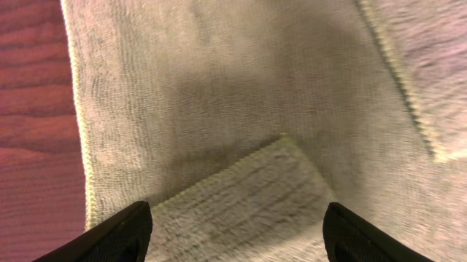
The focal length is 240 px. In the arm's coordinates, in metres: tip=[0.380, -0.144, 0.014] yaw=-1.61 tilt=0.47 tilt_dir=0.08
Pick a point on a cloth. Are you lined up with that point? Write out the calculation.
Cloth: at (206, 76)
Going straight down, the gripper lands at: (236, 200)
Offset right in the image ~ -0.015 m
Offset up in the image ~ 0.061 m
Image right, in the arm's axes = (cos(yaw), sin(yaw)) = (cos(-1.61), sin(-1.61)) = (-0.039, -0.999)
Image up, in the arm's axes = (-sin(yaw), cos(yaw)) = (0.999, -0.039)
Move = offset right * image right + offset up * image up = -0.015 * (-0.039, -0.999) + 0.061 * (0.999, -0.039) = (0.062, 0.013) m
Target = tip + move = (0.380, -0.144) + (0.062, 0.013) = (0.442, -0.131) m
Length of the move = sqrt(0.062**2 + 0.013**2) = 0.063 m
Lined up (within 0.02 m)? 0.063 >= 0.02, so no
